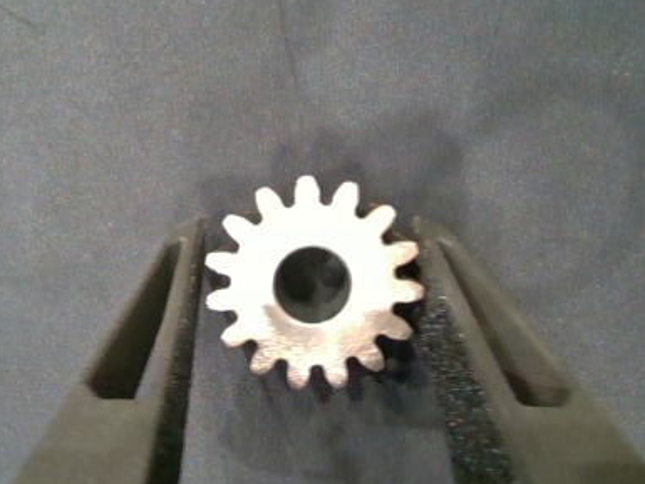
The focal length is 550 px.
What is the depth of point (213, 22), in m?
0.128
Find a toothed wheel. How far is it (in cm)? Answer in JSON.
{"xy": [315, 288], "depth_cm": 12.7}
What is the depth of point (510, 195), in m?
0.126
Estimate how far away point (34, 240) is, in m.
0.139
